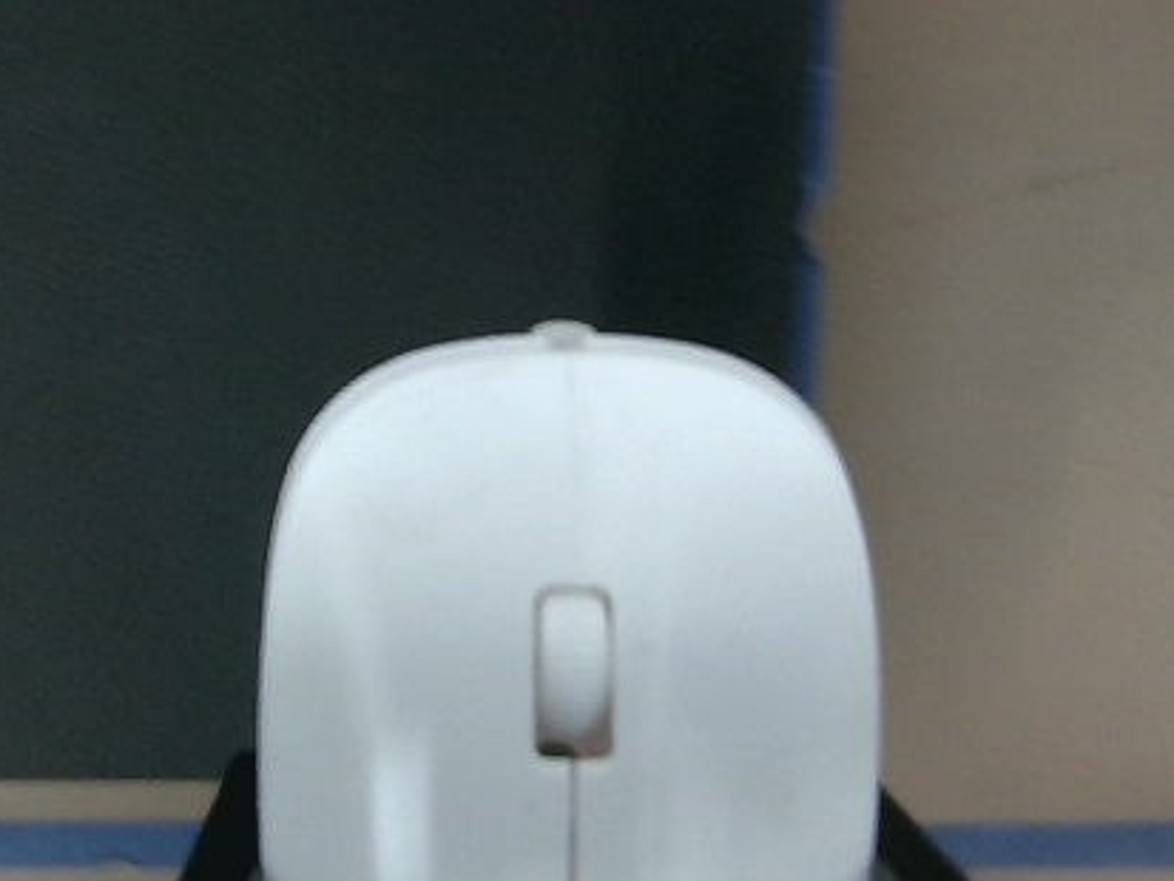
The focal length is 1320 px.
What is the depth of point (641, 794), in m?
0.131
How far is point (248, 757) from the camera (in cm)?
15.1
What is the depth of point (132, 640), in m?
0.230
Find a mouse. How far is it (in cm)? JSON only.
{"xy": [567, 751], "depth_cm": 13.1}
